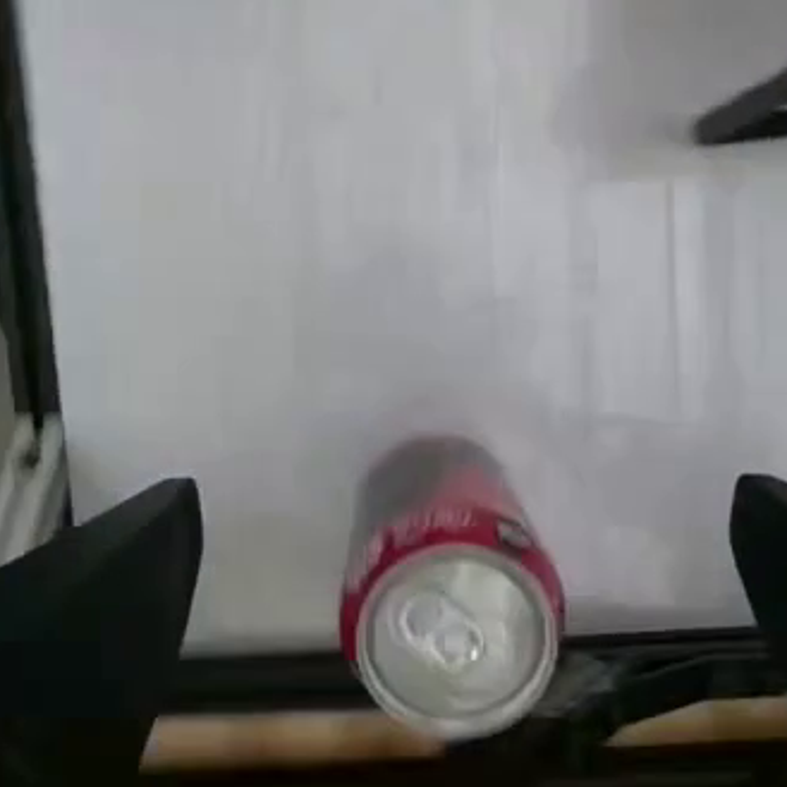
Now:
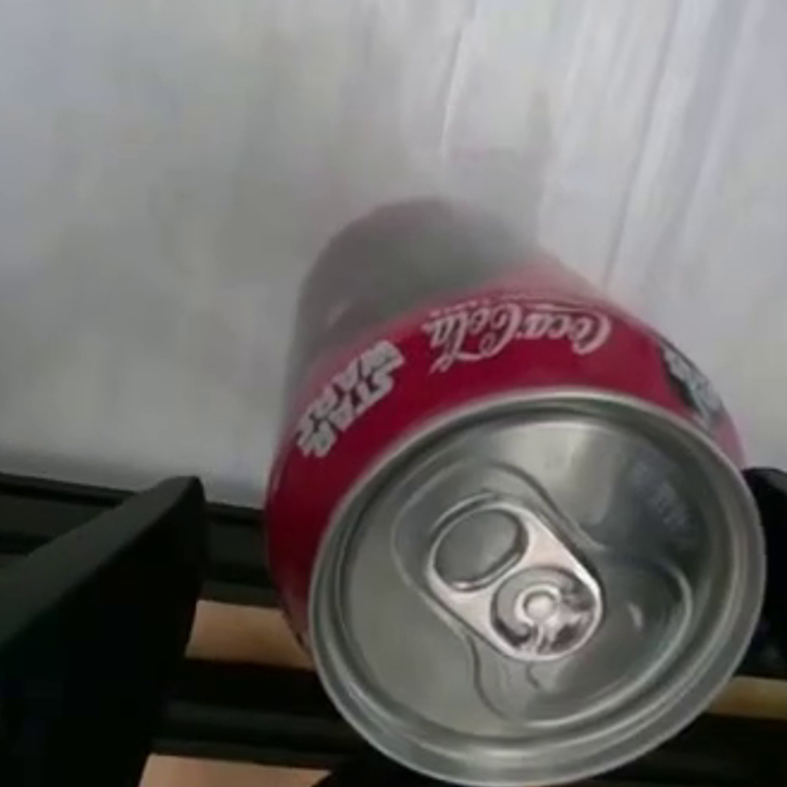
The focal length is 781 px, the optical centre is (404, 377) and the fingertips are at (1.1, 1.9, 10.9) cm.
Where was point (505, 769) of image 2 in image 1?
[465, 728]
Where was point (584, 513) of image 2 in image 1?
[465, 597]
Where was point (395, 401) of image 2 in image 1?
[381, 567]
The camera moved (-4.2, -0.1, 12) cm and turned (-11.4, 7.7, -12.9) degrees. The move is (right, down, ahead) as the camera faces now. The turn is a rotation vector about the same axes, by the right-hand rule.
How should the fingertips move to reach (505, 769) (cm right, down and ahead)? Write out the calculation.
In image 1: (465, 728)
Lens distortion: small
Without the rotation = (465, 728) rotated by (11.4, -7.7, 12.9) degrees = (302, 550)
Shift in y = 550 − 769 = -219 px
Pixels from centre = 550 − 377 = 173 px
Depth = (focal length × move down − pixels from centre × move ahead) ÷ shift = (781 × (-0.1) − 173 × 12) ÷ (-219) = (-78.1 − 2076) ÷ (-219) = -2154.1 ÷ (-219) = 9.8 cm
Right of the camera = (x − centre x) × depth ÷ focal length = (505 − 404) × 9.8 ÷ 781 = 1.3 cm
Down from the camera = (y − centre y) × depth ÷ focal length = (769 − 377) × 9.8 ÷ 781 = 4.9 cm
Offset = (right, down, depth) − fingertips = (1.3, 4.9, 9.8) − (1.1, 1.9, 10.9) = (0.2, 3.0, -1.1) cm
If I closed now, would that point be between the fingertips? no
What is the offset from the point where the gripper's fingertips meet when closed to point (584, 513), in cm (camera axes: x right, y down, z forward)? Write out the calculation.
In image 1: (465, 597)
Lens distortion: small
Without the rotation = (465, 597) rotated by (11.4, -7.7, 12.9) degrees = (328, 434)
Shift in x = 328 − 584 = -256 px
Pixels from centre = 328 − 404 = -76 px
Depth = (focal length × move right − pixels from centre × move ahead) ÷ shift = (781 × (-4.2) − (-76) × 12) ÷ (-256) = (-3280.2 − (-912)) ÷ (-256) = -2368.2 ÷ (-256) = 9.3 cm
Right of the camera = (x − centre x) × depth ÷ focal length = (584 − 404) × 9.3 ÷ 781 = 2.1 cm
Down from the camera = (y − centre y) × depth ÷ focal length = (513 − 377) × 9.3 ÷ 781 = 1.6 cm
Offset = (right, down, depth) − fingertips = (2.1, 1.6, 9.3) − (1.1, 1.9, 10.9) = (1.0, -0.3, -1.6) cm
If I closed now, would that point be between the fingertips? yes
